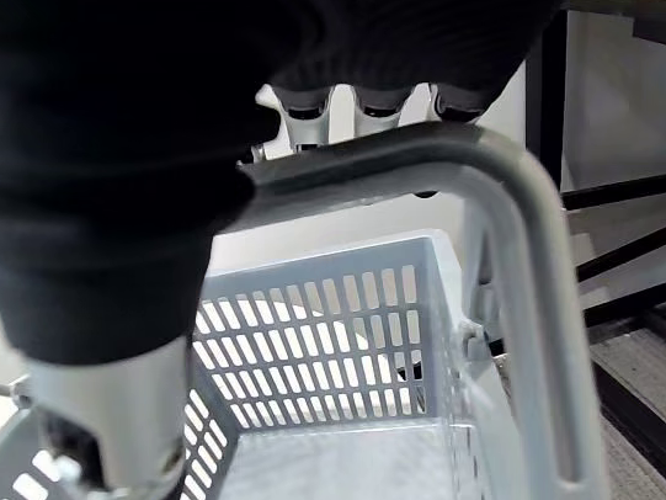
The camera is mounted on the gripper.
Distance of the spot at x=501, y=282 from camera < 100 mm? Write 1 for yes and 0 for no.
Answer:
1
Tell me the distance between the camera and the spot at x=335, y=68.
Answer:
That's 75 mm.
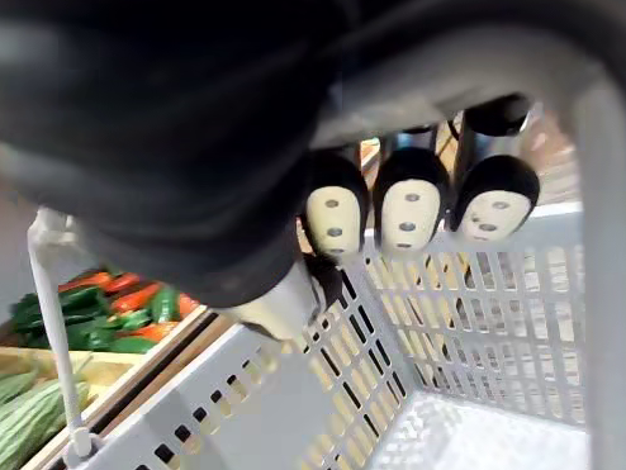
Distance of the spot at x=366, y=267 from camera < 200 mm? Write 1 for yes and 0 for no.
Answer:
0
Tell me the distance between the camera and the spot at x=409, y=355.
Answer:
That's 337 mm.
